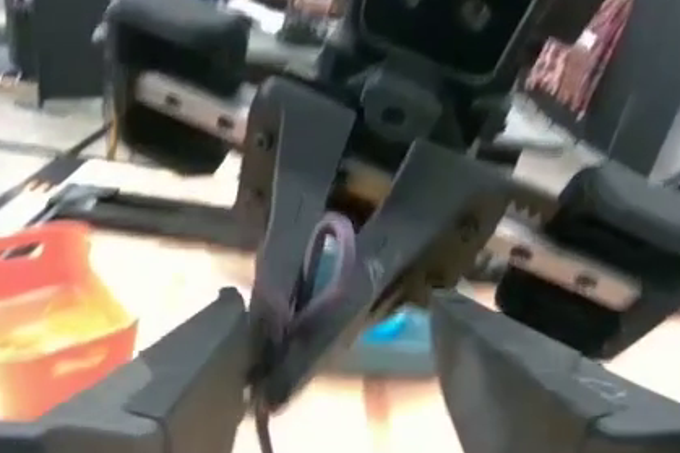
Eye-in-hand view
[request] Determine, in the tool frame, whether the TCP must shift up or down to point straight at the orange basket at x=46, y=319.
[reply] down
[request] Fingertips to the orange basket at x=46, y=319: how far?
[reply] 37.4 cm
